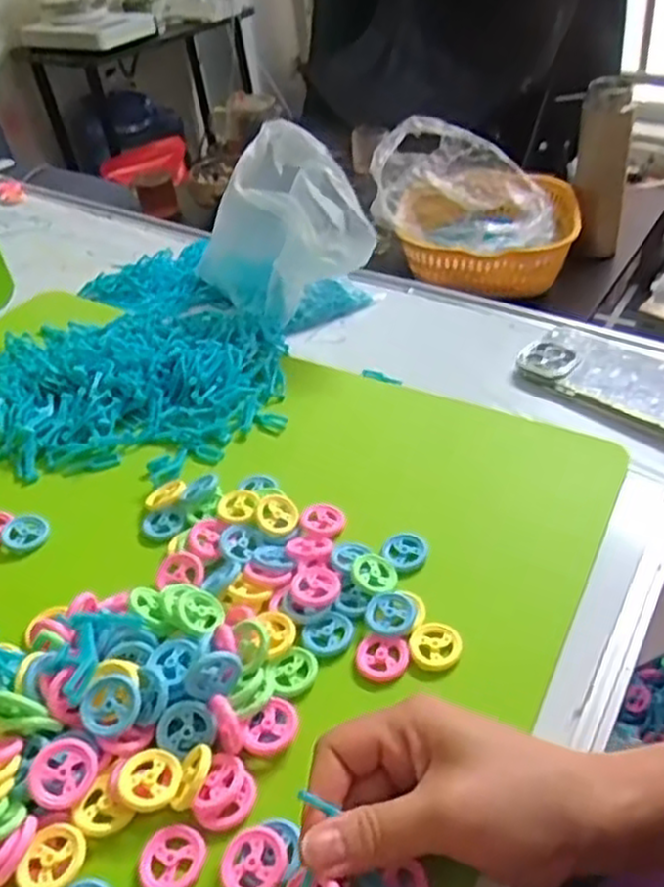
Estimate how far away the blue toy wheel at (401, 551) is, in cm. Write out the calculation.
Edge pixels: (389, 537), (421, 568)
Real span ≈ 2.9 cm
Span in pixels = sqrt((421 - 389)^2 + (568 - 537)^2) = 45 px
Focal length ≈ 740 px
Distance from the camera = focal length * real span / span in pixels = 740 * 2.9 / 45 = 47.7 cm
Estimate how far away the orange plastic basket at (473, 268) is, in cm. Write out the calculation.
Edge pixels: (413, 277), (580, 209)
Real span ≈ 23.3 cm
Span in pixels = sqrt((580 - 413)^2 + (277 - 209)^2) = 180 px
Distance from the camera = focal length * real span / span in pixels = 740 * 23.3 / 180 = 95.8 cm
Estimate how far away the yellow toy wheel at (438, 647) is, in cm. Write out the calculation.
Edge pixels: (408, 647), (462, 647)
Real span ≈ 3.1 cm
Span in pixels = 462 - 408 = 54 px
Distance from the camera = focal length * real span / span in pixels = 740 * 3.1 / 54 = 42.5 cm
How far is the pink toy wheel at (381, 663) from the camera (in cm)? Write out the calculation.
Edge pixels: (354, 659), (410, 659)
Real span ≈ 3.2 cm
Span in pixels = 410 - 354 = 56 px
Distance from the camera = focal length * real span / span in pixels = 740 * 3.2 / 56 = 42.3 cm
